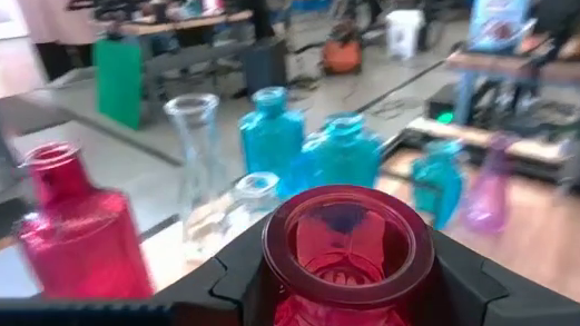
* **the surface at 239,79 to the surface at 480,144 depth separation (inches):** 132.8
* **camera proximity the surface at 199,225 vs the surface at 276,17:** surface at 199,225
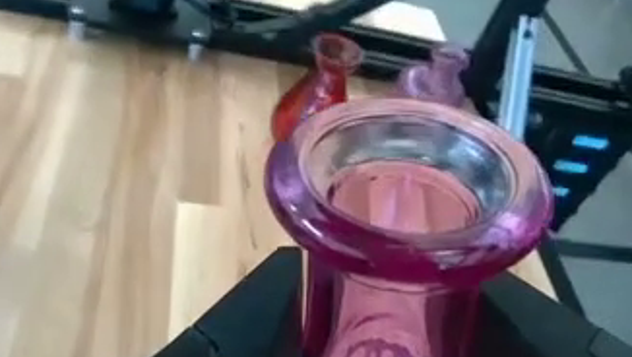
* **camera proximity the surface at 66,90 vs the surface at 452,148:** surface at 452,148
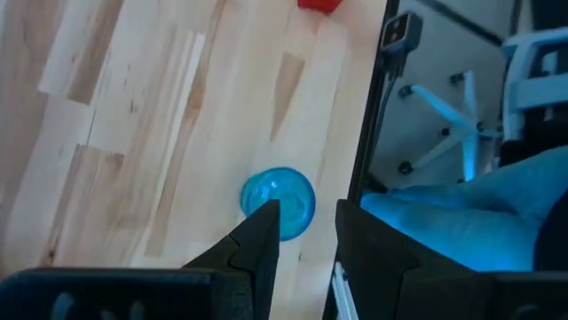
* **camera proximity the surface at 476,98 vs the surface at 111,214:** surface at 111,214
